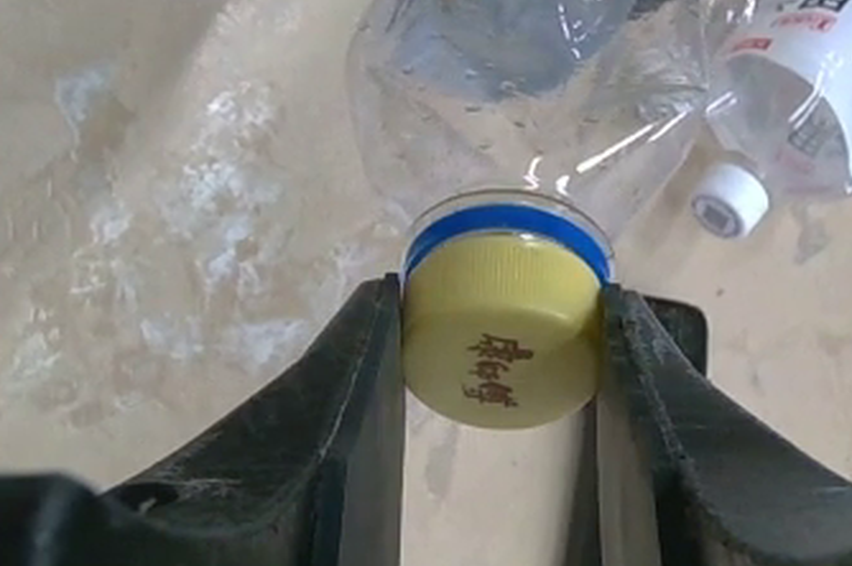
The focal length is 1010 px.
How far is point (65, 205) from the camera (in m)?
0.301
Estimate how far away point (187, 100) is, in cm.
32.4
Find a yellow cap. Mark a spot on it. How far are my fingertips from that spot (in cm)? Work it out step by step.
Where the fingertips would meet: pixel (503, 312), depth ≈ 14.9 cm
Yellow cap: pixel (501, 309), depth ≈ 13.3 cm
Ahead = object depth − fingertip depth = 13.3 − 14.9 = -1.6 cm
Right of the fingertips ≈ 0.0 cm
Down from the fingertips ≈ -0.2 cm
Distance = √(ahead² + right² + down²) = √((-1.6)² + 0.0² + (-0.2)²) = 1.6 cm
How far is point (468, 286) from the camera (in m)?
0.135
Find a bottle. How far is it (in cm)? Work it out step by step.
Position in the image: (529, 59)
Edges: (362, 154), (705, 86)
Size in the image = √((705 − 362)² + (154 − 86)²) = 350 px
Real size ≈ 6.0 cm
Depth = focal length × real size / size in the image = 1010 × 6.0 / 350 = 17.3 cm
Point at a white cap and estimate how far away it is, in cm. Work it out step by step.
Position in the image: (728, 202)
Edges: (709, 227), (751, 172)
Size in the image = √((751 − 709)² + (227 − 172)²) = 69 px
Real size ≈ 2.9 cm
Depth = focal length × real size / size in the image = 1010 × 2.9 / 69 = 42.4 cm
